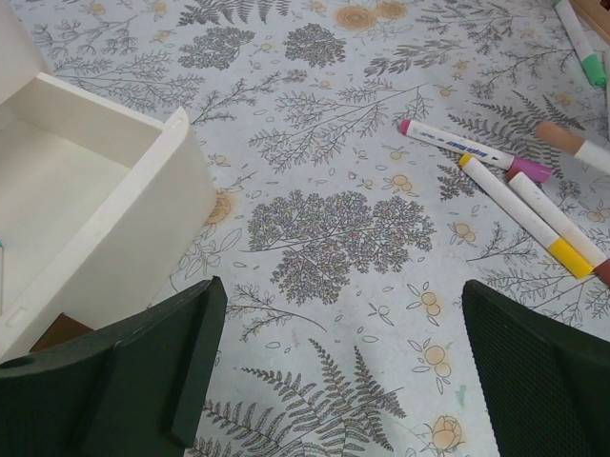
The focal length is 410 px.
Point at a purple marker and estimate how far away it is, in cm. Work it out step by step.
Pixel: (416, 130)
Edge pixels: (400, 124), (549, 177)
Size in the image = √((549 - 400)² + (177 - 124)²) = 158 px
True size ≈ 12.3 cm
Depth = focal length · true size / size in the image = 410 · 12.3 / 158 = 31.9 cm
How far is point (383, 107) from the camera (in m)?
0.352
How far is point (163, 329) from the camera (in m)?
0.100
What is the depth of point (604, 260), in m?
0.280
